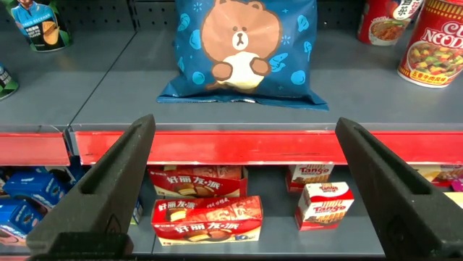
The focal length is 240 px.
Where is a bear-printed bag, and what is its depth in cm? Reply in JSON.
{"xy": [244, 40], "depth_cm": 26.3}
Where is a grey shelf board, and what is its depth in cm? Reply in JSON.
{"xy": [351, 240], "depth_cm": 59.1}
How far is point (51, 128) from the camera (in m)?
0.274
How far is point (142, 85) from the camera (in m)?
0.340
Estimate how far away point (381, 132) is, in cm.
27.1
